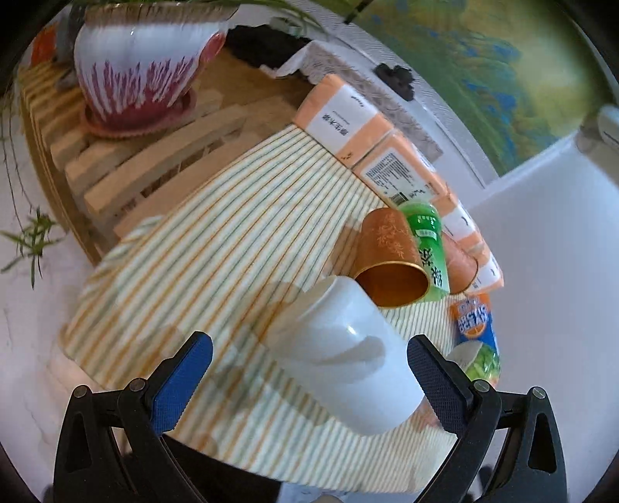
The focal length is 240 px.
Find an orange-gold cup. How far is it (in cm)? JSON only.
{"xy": [396, 260], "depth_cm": 18.1}
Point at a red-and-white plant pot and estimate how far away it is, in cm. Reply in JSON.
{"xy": [138, 95], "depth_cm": 12.4}
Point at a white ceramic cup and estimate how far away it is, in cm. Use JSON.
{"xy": [332, 339], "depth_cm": 12.1}
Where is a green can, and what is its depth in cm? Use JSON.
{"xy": [422, 215], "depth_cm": 26.1}
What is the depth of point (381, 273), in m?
0.24
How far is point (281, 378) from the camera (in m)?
0.16
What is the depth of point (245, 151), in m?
0.25
